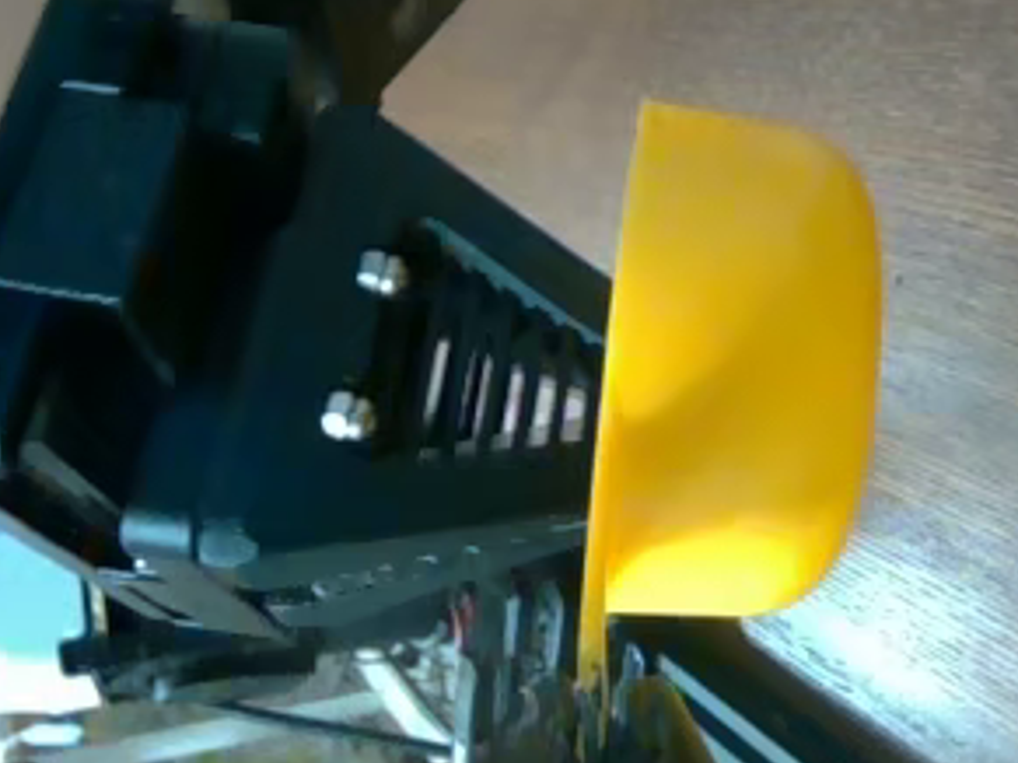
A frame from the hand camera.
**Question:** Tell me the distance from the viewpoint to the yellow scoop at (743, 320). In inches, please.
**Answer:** 4.5 inches

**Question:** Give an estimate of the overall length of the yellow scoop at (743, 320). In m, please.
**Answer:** 0.053 metres

